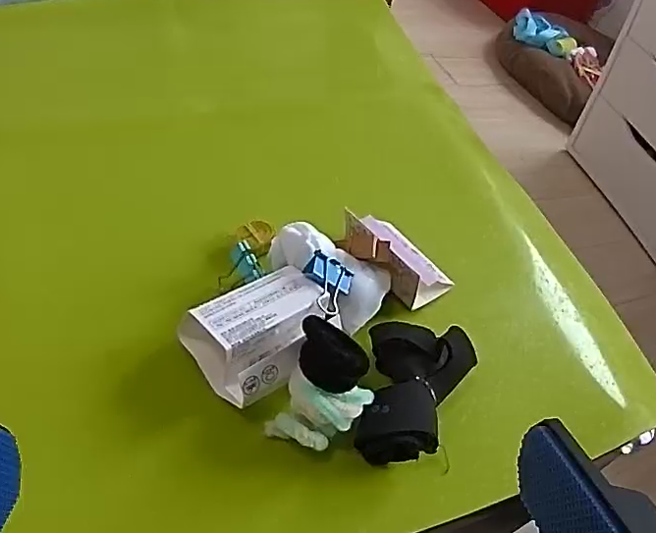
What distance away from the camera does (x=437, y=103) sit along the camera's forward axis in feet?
1.80

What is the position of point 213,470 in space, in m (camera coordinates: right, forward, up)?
(-0.054, 0.278, -0.099)

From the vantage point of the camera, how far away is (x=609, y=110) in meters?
1.13

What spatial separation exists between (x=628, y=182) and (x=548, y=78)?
1.242ft

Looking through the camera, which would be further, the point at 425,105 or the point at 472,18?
the point at 472,18

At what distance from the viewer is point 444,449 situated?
0.31 m

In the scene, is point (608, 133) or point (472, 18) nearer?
point (608, 133)

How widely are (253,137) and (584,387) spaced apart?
298 mm

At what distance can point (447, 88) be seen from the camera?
4.416ft

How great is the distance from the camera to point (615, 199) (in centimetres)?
116.3

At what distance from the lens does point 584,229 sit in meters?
1.10

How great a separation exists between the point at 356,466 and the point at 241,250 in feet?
0.44

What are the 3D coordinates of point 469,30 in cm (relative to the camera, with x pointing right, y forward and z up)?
(41.6, 160.7, 66.8)

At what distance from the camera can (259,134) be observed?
0.46 meters

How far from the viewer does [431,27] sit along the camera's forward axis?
1565 mm

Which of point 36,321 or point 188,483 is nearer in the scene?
point 188,483

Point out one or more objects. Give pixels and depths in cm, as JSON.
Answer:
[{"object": "green table", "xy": [105, 147], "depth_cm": 41.3}, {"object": "crumpled white tissue", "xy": [310, 242], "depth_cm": 32.4}, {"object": "pink card", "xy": [400, 253], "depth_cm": 36.8}, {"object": "black-hatted small doll", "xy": [325, 378], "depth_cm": 27.3}, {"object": "white box", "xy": [248, 331], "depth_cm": 28.6}]

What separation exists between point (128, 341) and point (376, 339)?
5.29 inches
